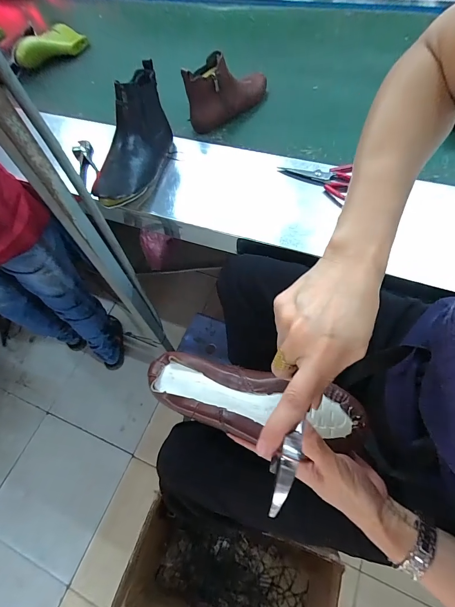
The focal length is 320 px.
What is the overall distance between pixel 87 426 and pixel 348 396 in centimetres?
115.6

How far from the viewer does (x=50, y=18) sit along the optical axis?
1.378 m

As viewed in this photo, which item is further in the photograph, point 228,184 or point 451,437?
point 228,184

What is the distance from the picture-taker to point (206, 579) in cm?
95.0

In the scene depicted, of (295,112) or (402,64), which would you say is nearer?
(402,64)

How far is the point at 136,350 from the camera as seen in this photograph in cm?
133.3

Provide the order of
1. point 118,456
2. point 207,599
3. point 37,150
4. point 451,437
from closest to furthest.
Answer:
point 451,437, point 37,150, point 207,599, point 118,456

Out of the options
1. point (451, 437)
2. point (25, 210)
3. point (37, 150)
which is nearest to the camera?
point (451, 437)

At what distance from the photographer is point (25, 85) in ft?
3.231

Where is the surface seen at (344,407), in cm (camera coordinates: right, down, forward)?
(12.1, 10.9, 33.0)

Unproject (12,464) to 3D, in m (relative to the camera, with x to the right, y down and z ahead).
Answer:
(-0.788, 0.591, 1.162)

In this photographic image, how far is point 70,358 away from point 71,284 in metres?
0.589

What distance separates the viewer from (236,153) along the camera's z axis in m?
0.712

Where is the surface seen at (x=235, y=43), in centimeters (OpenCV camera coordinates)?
(2.7, -93.7, 114.1)

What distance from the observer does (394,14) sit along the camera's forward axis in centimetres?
96.6

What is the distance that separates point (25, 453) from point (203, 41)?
170.3 centimetres

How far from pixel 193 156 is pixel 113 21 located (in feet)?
3.247

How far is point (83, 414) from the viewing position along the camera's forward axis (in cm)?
123.3

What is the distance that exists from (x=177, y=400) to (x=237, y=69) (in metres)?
1.385

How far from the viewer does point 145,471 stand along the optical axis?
114.4cm

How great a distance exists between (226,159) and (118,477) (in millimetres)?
1110

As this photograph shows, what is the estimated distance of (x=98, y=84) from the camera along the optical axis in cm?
103.8

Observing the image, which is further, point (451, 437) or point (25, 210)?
point (25, 210)
